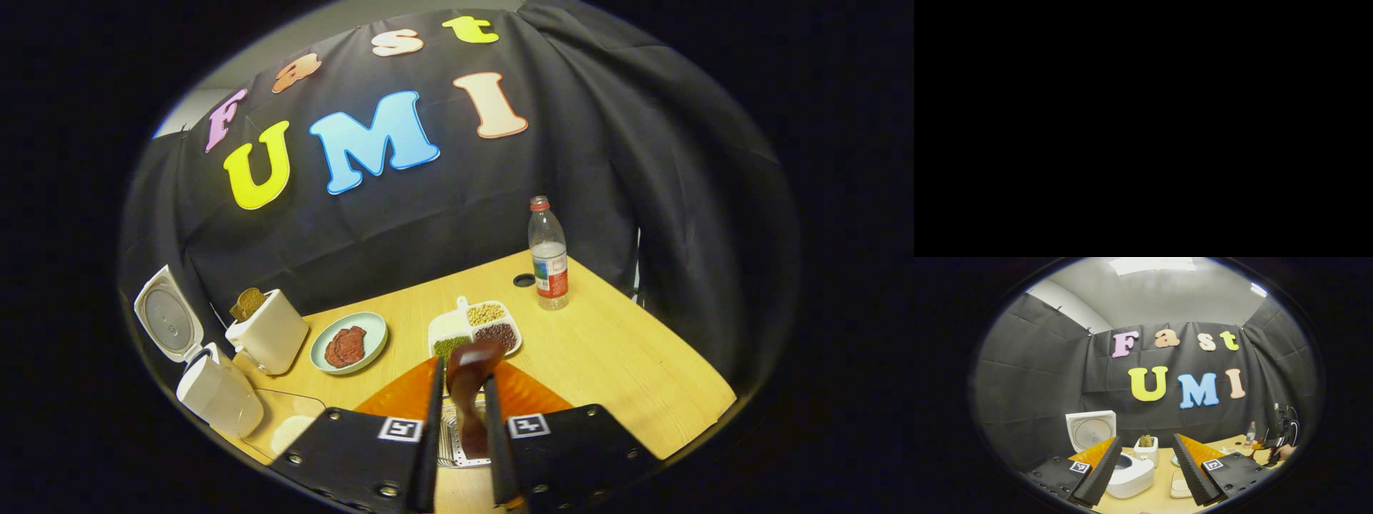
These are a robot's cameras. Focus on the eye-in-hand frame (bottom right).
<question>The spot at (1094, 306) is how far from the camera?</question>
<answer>2.056 m</answer>
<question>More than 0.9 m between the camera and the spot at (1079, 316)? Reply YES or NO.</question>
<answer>YES</answer>
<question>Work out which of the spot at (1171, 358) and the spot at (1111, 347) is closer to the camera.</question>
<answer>the spot at (1171, 358)</answer>
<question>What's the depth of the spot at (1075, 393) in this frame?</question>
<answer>1.073 m</answer>
